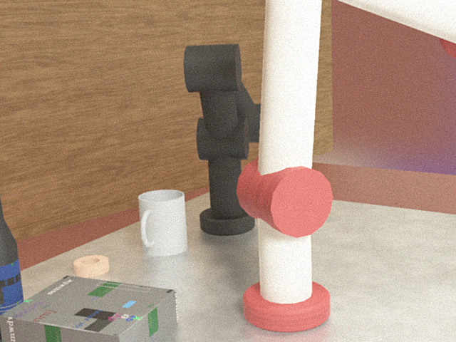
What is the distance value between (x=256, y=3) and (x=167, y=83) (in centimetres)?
109.6

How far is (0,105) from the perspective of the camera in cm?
411.0

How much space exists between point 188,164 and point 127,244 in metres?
3.785

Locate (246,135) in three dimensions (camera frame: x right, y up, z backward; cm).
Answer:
(4.0, 7.5, -148.3)

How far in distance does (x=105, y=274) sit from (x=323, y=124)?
17.065ft

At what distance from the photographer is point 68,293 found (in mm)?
1056

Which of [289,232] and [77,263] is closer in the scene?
[289,232]

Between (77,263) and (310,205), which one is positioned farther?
(77,263)

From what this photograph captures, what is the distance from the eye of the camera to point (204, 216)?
1.502 m

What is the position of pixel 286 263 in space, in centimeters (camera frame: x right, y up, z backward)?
(8.7, -13.7, -102.8)

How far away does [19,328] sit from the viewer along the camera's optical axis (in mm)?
979

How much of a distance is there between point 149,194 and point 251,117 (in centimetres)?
30.2

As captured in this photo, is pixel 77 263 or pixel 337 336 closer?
pixel 337 336

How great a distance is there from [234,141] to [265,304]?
0.475 metres

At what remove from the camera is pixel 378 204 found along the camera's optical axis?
4724 mm

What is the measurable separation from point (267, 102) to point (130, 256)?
0.531 meters

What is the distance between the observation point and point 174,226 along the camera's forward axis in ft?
4.479

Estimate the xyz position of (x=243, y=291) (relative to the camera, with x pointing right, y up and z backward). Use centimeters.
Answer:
(2.6, -20.4, -118.4)

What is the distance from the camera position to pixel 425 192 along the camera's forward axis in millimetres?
4967

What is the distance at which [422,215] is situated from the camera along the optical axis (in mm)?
1551

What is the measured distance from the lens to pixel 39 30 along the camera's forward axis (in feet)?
13.862
